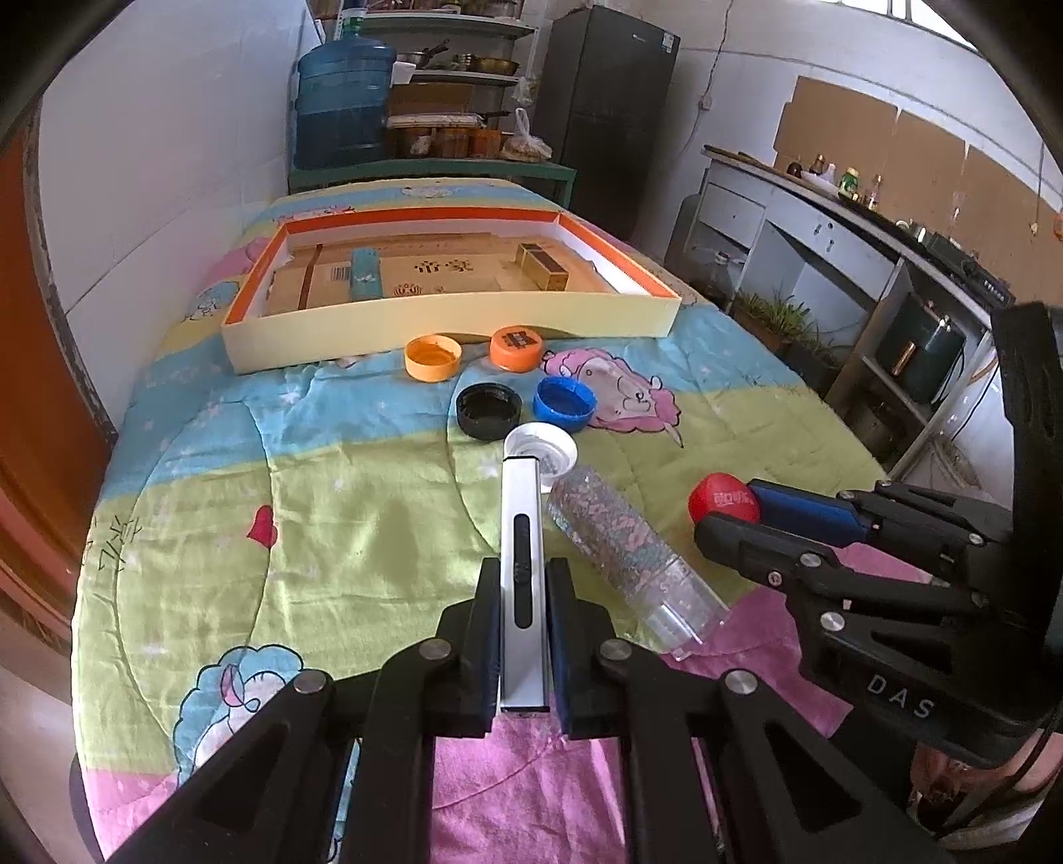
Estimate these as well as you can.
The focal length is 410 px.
Input: If this photo were flipped top-to-bottom, would the white cap at (555, 447) be to the left or right of the teal packet at (367, 271)?
Output: right
Input: If the picture were mirrored top-to-bottom, would the teal packet at (367, 271) then sit nearer the top edge than the white cap at (555, 447)?
Output: no
Input: In a mirrored copy of the camera image, which side of the teal packet at (367, 271) would the blue cap at (563, 404) appear on: left or right?
Output: left
